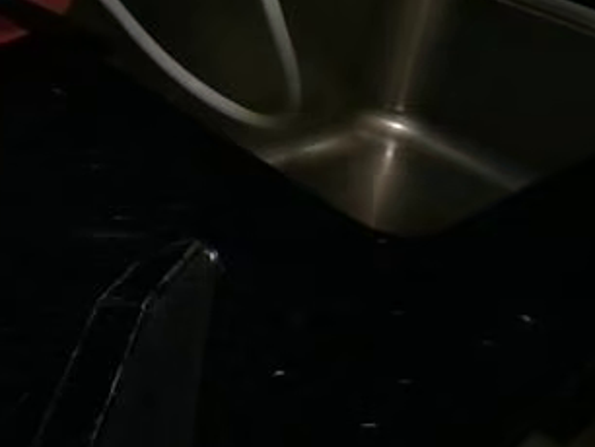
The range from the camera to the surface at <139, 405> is 84mm.
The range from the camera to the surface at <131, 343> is 84mm.
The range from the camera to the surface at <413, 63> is 791mm.
